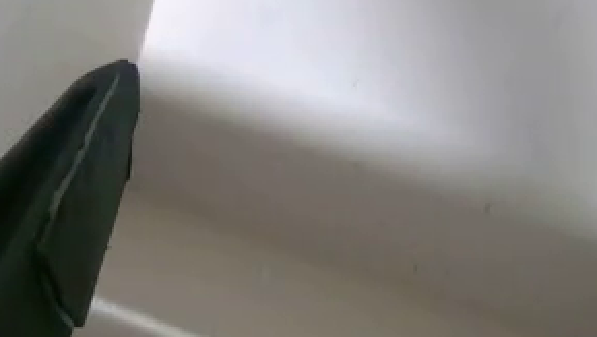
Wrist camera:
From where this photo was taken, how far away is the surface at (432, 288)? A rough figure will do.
15 inches
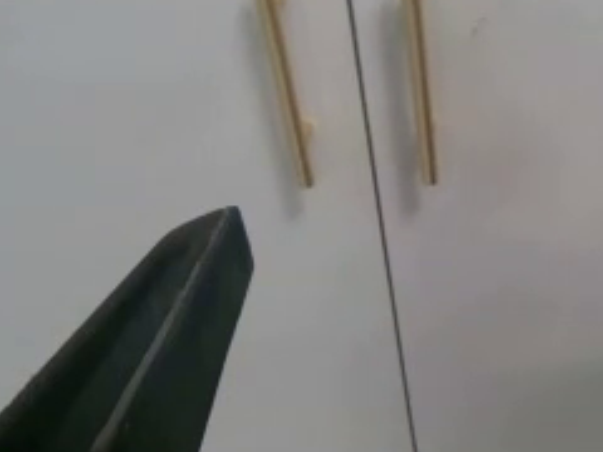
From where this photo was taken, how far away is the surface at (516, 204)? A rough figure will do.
21 inches
